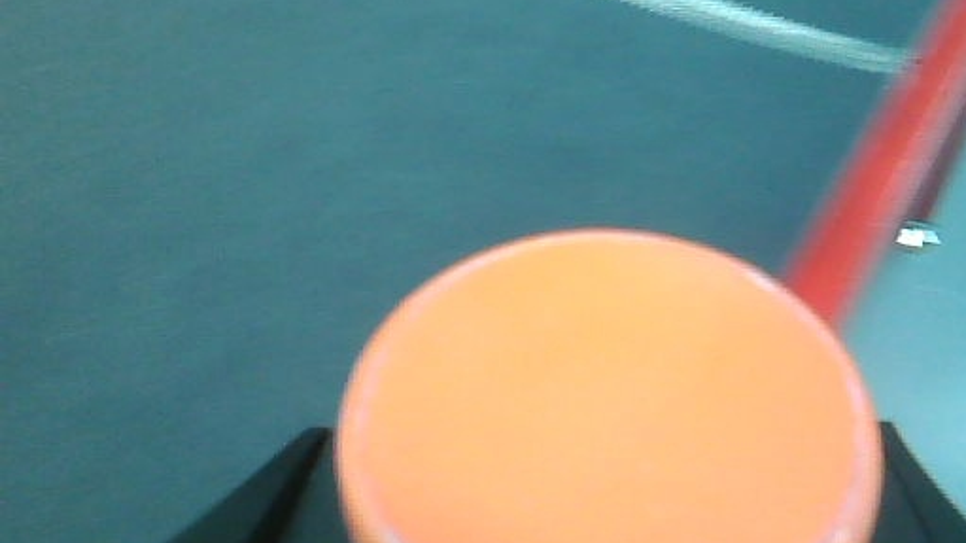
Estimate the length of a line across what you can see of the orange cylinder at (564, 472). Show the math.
Physical size ≈ 4.7 cm
Endpoints: (339, 472), (879, 472)
Apparent size = 879 − 339 = 540 px
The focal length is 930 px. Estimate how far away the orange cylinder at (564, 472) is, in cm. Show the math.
Distance = focal length × physical size ÷ apparent size = 930 × 4.7 ÷ 540 = 8.1 cm
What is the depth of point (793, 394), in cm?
8.9
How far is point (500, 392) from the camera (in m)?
0.088
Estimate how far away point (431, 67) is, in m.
0.743
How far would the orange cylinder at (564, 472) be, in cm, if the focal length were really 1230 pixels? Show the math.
Distance = focal length × physical size ÷ apparent size = 1230 × 4.7 ÷ 540 = 10.7 cm
